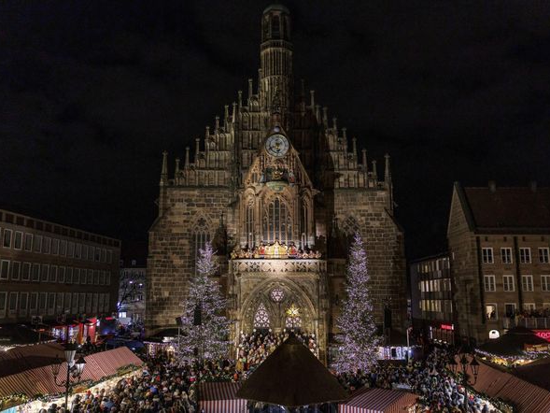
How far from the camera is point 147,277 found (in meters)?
42.8

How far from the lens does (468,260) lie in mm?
45453

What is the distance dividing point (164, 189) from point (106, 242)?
66.7 ft

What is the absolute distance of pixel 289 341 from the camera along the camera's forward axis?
12.0 m

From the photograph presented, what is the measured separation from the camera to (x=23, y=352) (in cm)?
2035

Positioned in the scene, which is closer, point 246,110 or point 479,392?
point 479,392

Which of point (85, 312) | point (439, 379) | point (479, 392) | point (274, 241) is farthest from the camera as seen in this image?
point (85, 312)

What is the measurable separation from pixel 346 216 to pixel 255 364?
1726 cm

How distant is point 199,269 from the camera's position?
35.4 meters

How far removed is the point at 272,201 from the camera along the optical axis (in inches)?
1545

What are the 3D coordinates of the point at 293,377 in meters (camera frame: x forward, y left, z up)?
(10.81, -0.40, -3.67)

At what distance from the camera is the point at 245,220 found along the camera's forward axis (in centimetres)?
3913

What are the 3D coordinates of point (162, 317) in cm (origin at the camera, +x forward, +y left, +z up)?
(4160, 927, -916)

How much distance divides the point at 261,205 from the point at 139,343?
714 inches

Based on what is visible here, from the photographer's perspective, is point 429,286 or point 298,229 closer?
point 298,229

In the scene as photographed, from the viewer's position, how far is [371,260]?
42274 millimetres

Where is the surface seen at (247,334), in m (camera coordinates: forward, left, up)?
(35.81, 1.93, -9.08)

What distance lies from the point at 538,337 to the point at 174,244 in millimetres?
28148

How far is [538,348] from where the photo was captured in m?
24.5

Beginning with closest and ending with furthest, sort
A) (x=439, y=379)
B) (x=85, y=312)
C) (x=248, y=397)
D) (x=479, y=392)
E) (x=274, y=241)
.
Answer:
(x=248, y=397), (x=479, y=392), (x=439, y=379), (x=274, y=241), (x=85, y=312)

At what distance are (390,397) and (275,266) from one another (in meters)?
19.7

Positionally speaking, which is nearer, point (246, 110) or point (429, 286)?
point (246, 110)

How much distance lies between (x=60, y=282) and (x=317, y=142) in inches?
1135
